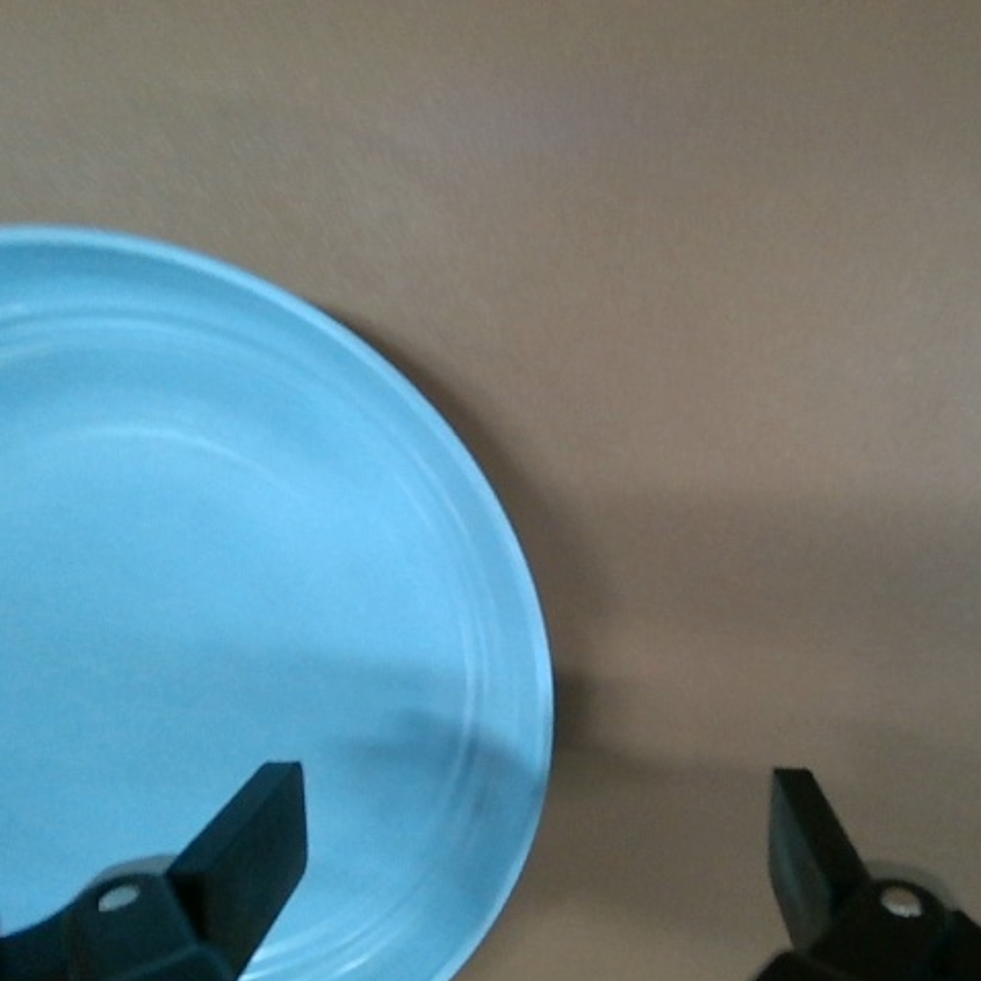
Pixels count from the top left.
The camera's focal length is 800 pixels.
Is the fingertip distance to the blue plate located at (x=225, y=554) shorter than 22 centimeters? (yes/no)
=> Yes
